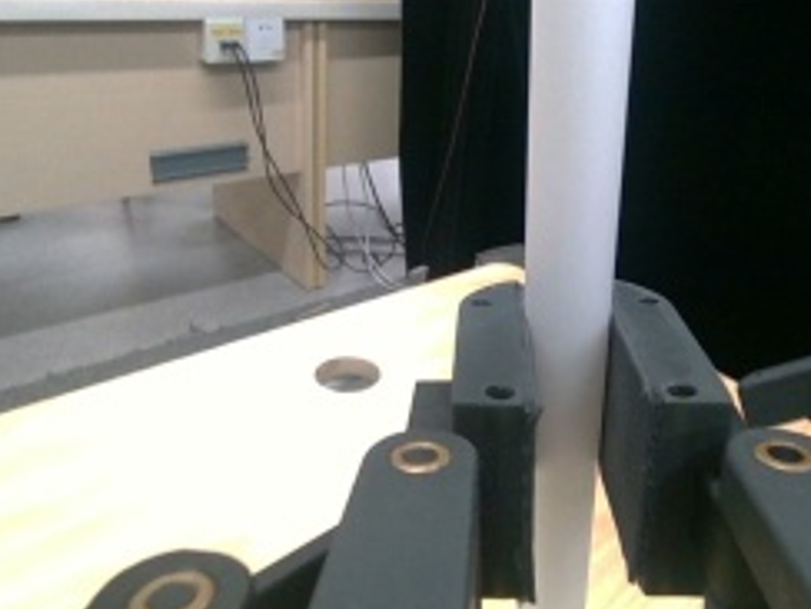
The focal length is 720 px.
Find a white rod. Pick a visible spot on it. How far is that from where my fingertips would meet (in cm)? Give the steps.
Where the fingertips would meet: at (544, 351), depth ≈ 11.4 cm
White rod: at (556, 164), depth ≈ 9.1 cm
Forward = object depth − fingertip depth = 9.1 − 11.4 = -2.3 cm
Right of the fingertips ≈ 0.0 cm
Down from the fingertips ≈ -2.5 cm
Total distance = √(forward² + right² + down²) = √((-2.3)² + 0.0² + (-2.5)²) = 3.4 cm
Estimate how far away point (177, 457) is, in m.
0.45
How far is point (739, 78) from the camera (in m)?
1.24
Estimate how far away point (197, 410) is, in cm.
49.0
